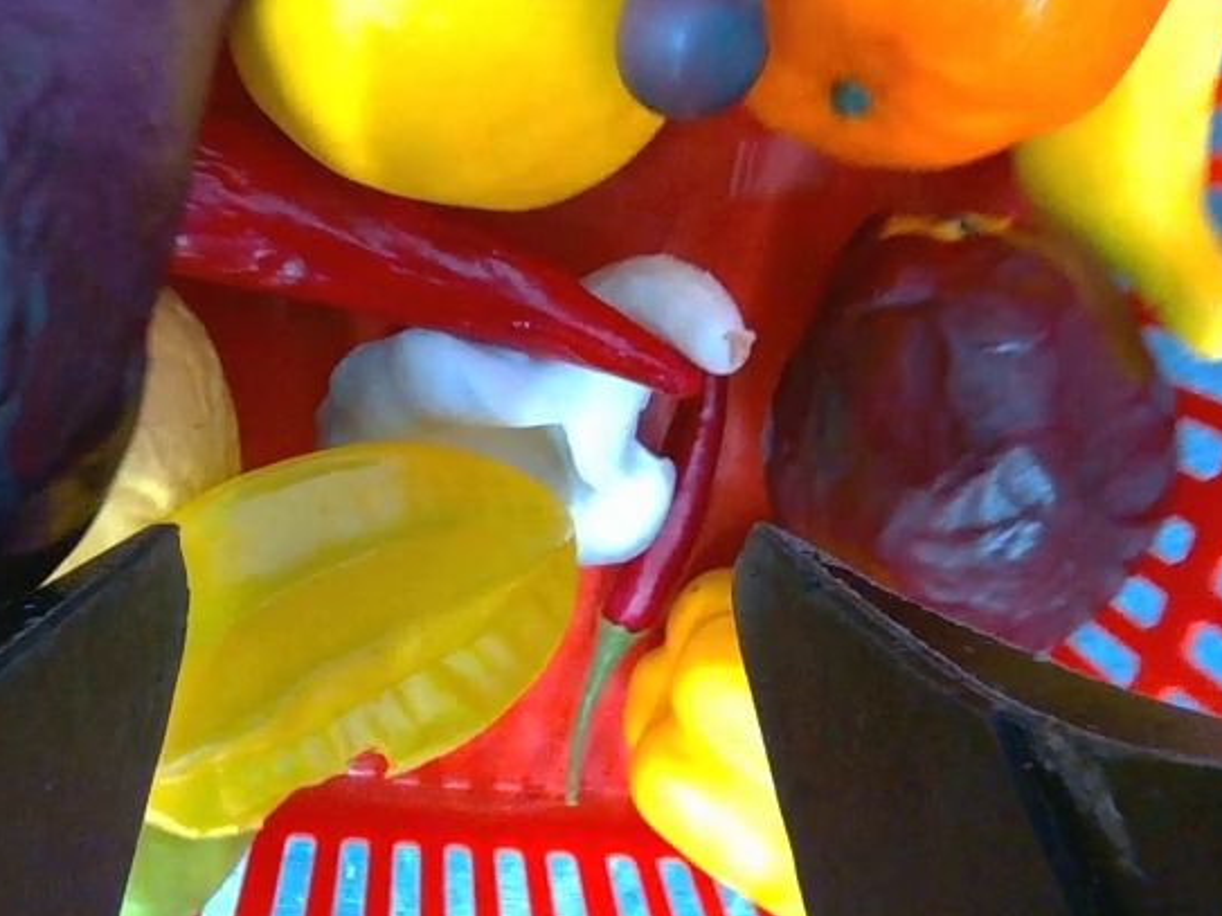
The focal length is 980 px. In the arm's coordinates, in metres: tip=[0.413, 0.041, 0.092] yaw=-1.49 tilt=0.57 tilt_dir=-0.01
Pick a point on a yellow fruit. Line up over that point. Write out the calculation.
Yellow fruit: at (430, 3)
Spot straight below the gripper: (453, 486)
Error right in the image ≈ -0.004 m
Error up in the image ≈ 0.077 m
Image right, in the arm's axes = (cos(yaw), sin(yaw)) = (cos(-1.49), sin(-1.49)) = (0.081, -0.997)
Image up, in the arm's axes = (-sin(yaw), cos(yaw)) = (0.997, 0.081)
Move = error right × image right + error up × image up = -0.004 × (0.081, -0.997) + 0.077 × (0.997, 0.081) = (0.076, 0.010) m
Goal = tip + move = (0.413, 0.041) + (0.076, 0.010) = (0.489, 0.051) m
Length of the move = √(0.076² + 0.010²) = 0.077 m
Lined up already (within 0.02 m)? 0.077 ≥ 0.02, so no
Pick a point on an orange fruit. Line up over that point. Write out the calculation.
Orange fruit: at (962, 19)
Spot straight below the gripper: (453, 486)
Error right in the image ≈ 0.072 m
Error up in the image ≈ 0.075 m
Image right, in the arm's axes = (cos(yaw), sin(yaw)) = (cos(-1.49), sin(-1.49)) = (0.081, -0.997)
Image up, in the arm's axes = (-sin(yaw), cos(yaw)) = (0.997, 0.081)
Move = error right × image right + error up × image up = 0.072 × (0.081, -0.997) + 0.075 × (0.997, 0.081) = (0.081, -0.066) m
Goal = tip + move = (0.413, 0.041) + (0.081, -0.066) = (0.494, -0.025) m
Length of the move = √(0.081² + (-0.066)²) = 0.104 m
Lined up already (within 0.02 m)? 0.104 ≥ 0.02, so no
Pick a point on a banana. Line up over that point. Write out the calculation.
Banana: at (1115, 172)
Spot straight below the gripper: (453, 486)
Error right in the image ≈ 0.123 m
Error up in the image ≈ 0.052 m
Image right, in the arm's axes = (cos(yaw), sin(yaw)) = (cos(-1.49), sin(-1.49)) = (0.081, -0.997)
Image up, in the arm's axes = (-sin(yaw), cos(yaw)) = (0.997, 0.081)
Move = error right × image right + error up × image up = 0.123 × (0.081, -0.997) + 0.052 × (0.997, 0.081) = (0.062, -0.118) m
Goal = tip + move = (0.413, 0.041) + (0.062, -0.118) = (0.475, -0.077) m
Length of the move = √(0.062² + (-0.118)²) = 0.133 m
Lined up already (within 0.02 m)? 0.133 ≥ 0.02, so no
